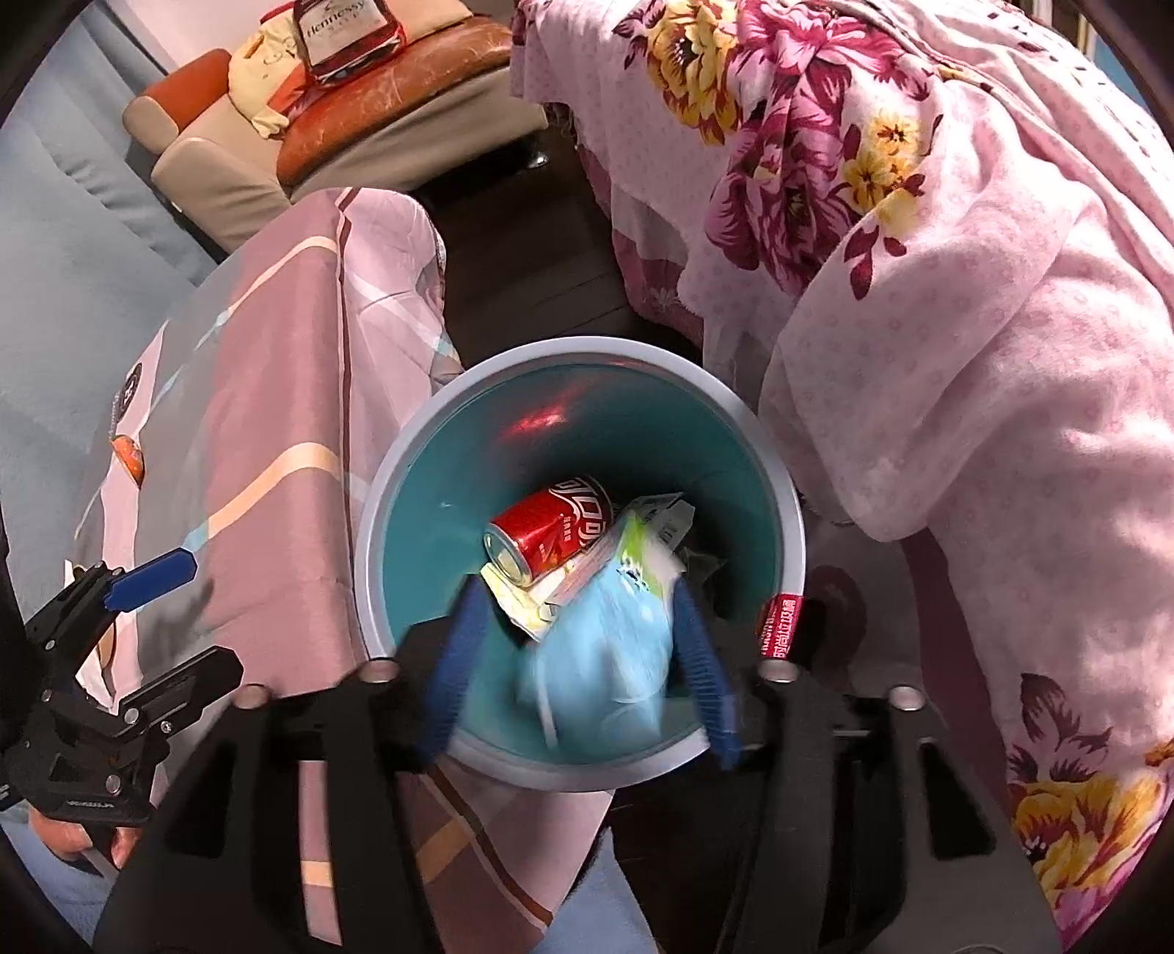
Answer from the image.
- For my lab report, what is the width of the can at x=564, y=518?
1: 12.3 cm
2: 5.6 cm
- 2
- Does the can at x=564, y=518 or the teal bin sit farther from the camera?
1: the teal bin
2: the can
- 2
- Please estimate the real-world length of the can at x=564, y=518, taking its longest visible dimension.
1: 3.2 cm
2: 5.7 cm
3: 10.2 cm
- 3
